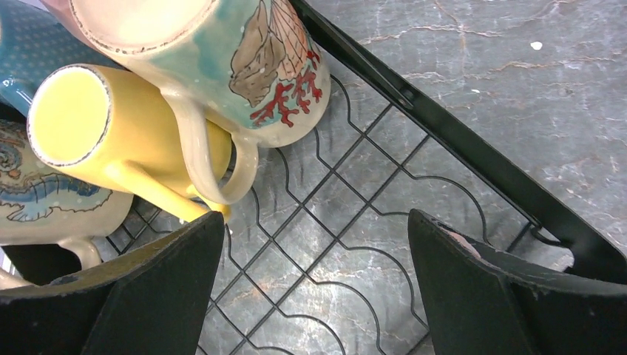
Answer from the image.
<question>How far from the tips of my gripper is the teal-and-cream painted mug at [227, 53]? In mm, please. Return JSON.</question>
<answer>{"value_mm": 81}</answer>
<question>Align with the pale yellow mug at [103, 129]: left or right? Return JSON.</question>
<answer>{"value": "left"}</answer>
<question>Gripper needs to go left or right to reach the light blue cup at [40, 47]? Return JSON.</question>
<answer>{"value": "left"}</answer>
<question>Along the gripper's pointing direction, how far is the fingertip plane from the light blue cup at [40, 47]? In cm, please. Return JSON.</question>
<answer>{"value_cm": 10.9}</answer>
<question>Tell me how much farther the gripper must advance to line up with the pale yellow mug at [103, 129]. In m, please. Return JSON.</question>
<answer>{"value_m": 0.042}</answer>
